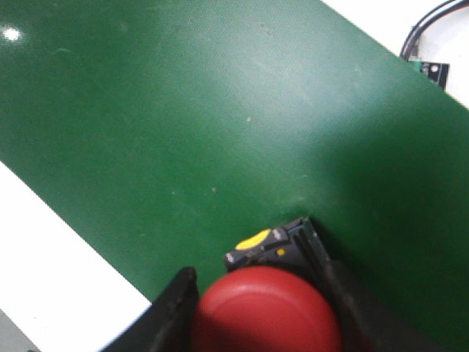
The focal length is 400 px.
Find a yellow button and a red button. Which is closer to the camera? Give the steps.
Yellow button: at (256, 239), depth ~ 13.8 cm
Red button: at (267, 336), depth ~ 9.2 cm
Comparison: 9.2 < 13.8
Answer: red button
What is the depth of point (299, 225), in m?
0.132
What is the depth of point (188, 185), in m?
0.178
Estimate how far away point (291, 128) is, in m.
0.163
